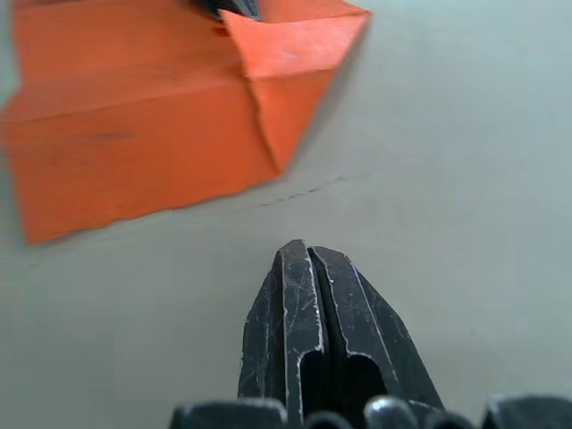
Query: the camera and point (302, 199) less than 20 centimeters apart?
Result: Yes.
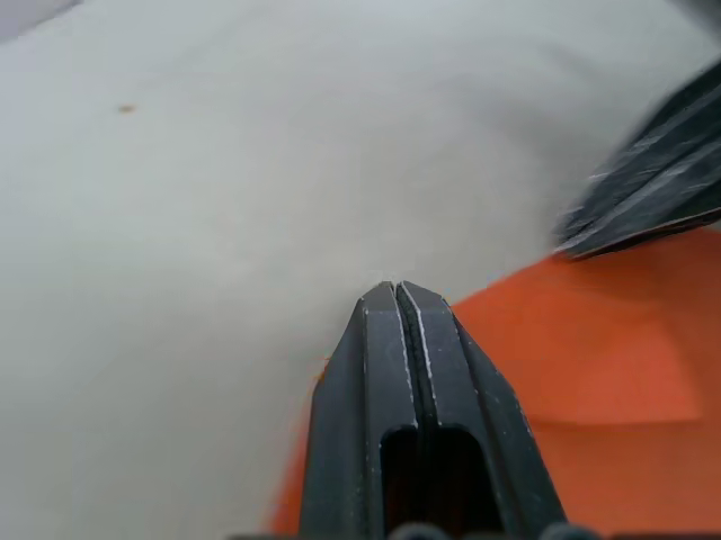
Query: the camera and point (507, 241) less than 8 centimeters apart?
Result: No.
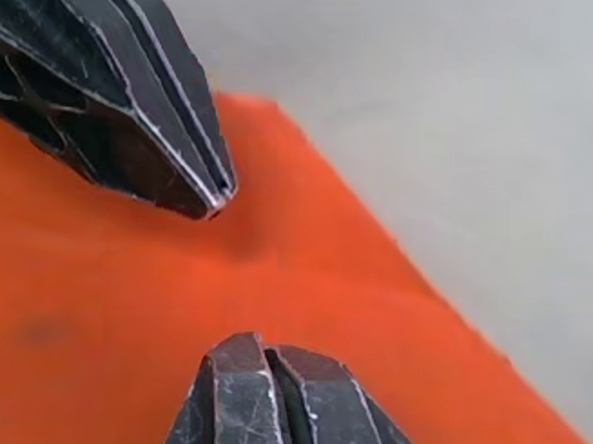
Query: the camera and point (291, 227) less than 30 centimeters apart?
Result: Yes.
